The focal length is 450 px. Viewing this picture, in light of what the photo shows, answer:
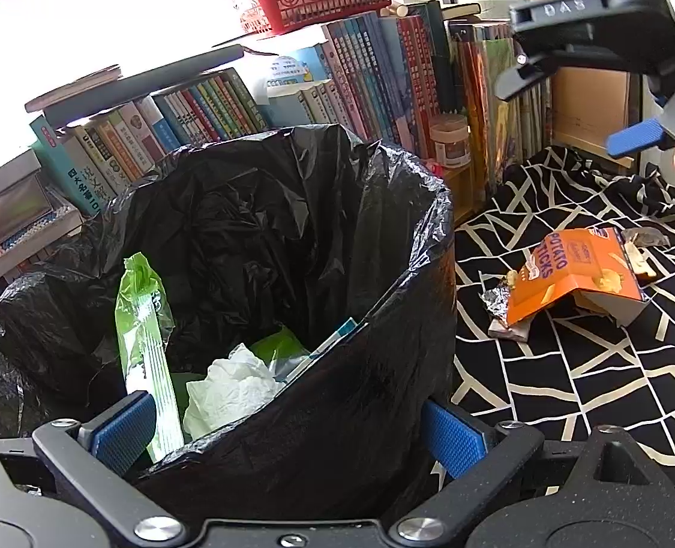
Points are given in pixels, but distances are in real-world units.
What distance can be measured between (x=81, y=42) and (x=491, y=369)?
594mm

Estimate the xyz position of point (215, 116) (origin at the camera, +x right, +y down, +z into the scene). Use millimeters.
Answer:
(-124, -165, 435)

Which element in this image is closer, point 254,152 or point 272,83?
point 254,152

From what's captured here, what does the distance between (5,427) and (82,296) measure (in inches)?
4.68

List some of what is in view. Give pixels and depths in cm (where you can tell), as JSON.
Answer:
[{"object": "black-lined trash bin", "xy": [344, 249], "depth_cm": 33.4}, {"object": "green wrapper", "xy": [144, 321]}, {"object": "crumpled white tissue", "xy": [236, 387]}, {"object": "foil scrap", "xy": [500, 303], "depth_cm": 47.3}]

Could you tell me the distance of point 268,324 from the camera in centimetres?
37.1

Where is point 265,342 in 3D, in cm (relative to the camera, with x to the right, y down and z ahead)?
(-5.7, 5.5, 35.6)

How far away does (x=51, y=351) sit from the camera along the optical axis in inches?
9.74

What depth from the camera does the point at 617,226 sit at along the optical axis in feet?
1.810

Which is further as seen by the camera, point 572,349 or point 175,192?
point 572,349

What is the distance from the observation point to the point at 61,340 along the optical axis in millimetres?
254

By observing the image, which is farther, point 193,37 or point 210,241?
point 193,37

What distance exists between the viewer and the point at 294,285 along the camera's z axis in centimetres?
35.5

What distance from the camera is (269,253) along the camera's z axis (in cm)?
34.8

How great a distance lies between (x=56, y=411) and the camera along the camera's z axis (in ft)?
0.763

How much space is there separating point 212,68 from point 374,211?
247mm

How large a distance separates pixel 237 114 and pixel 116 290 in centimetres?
24.7

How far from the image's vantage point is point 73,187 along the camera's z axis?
33.2 centimetres
